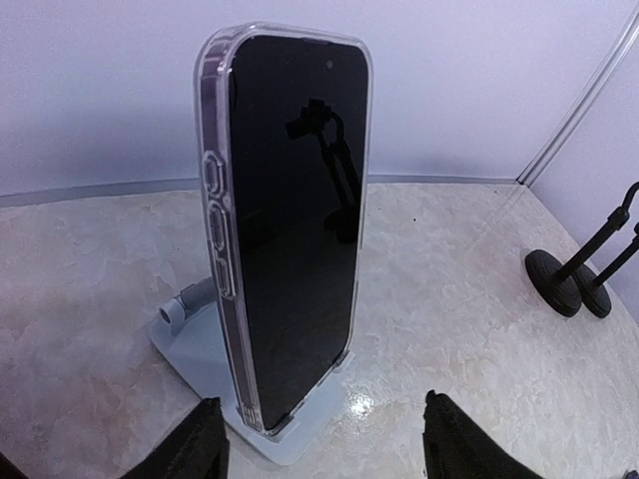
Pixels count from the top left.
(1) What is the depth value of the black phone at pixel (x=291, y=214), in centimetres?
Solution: 10 centimetres.
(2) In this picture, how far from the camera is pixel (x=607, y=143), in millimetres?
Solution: 580 millimetres.
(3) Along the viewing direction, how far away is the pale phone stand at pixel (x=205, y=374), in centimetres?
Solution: 18 centimetres.
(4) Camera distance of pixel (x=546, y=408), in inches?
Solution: 10 inches.
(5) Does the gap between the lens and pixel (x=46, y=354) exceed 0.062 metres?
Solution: Yes.
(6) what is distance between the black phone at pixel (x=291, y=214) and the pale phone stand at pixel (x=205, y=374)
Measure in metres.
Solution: 0.13 metres.
